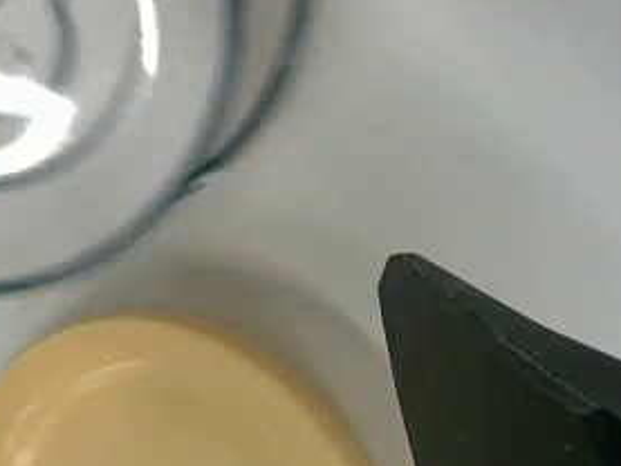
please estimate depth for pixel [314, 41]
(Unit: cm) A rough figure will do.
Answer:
About 33 cm.
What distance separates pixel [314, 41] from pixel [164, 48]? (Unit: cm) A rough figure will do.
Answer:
About 9 cm.
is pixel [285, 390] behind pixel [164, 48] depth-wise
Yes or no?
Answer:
Yes.
